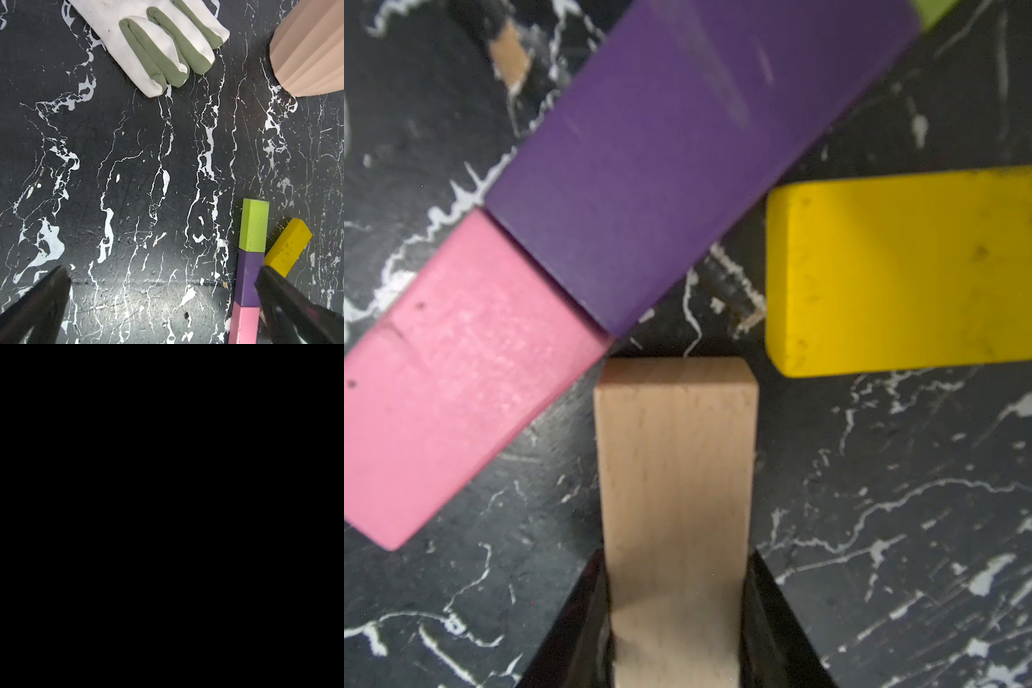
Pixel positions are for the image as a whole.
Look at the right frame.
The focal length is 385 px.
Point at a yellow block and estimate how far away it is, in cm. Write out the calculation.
Position in the image: (1008, 262)
Endpoints: (1000, 169), (1014, 361)
Size in pixels = √((1014 - 1000)² + (361 - 169)²) = 193 px
Physical size ≈ 3.0 cm
Distance = focal length · physical size / size in pixels = 385 · 3.0 / 193 = 6.0 cm
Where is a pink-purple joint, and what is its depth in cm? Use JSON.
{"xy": [597, 334], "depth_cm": 6.3}
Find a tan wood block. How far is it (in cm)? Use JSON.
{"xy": [674, 464], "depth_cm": 6.9}
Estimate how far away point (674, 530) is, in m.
0.073
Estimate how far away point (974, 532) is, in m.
0.096
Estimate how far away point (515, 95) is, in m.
0.064
